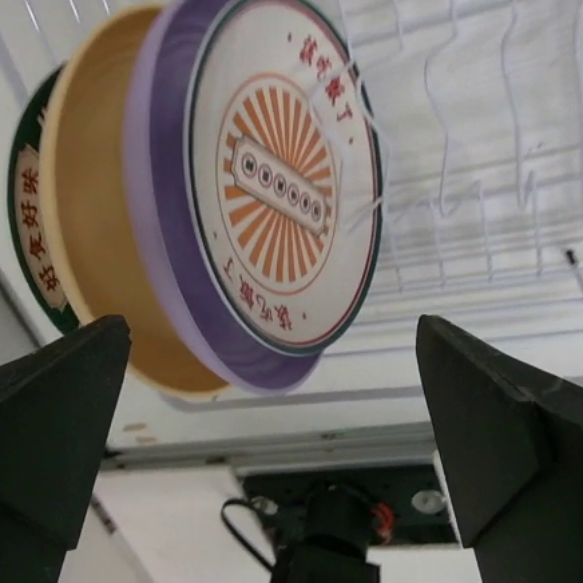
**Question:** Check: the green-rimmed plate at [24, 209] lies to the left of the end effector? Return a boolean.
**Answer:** True

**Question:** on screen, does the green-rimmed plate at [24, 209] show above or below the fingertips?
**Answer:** Above.

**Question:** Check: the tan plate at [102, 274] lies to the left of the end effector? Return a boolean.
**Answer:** True

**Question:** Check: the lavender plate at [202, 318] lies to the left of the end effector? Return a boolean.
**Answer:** True

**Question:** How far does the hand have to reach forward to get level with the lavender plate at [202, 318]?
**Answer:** 2.7 cm.

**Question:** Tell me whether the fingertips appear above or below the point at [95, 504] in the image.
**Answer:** Above.

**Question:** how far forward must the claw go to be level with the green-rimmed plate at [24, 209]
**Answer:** 8.3 cm.

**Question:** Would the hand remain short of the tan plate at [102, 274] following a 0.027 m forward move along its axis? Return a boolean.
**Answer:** True

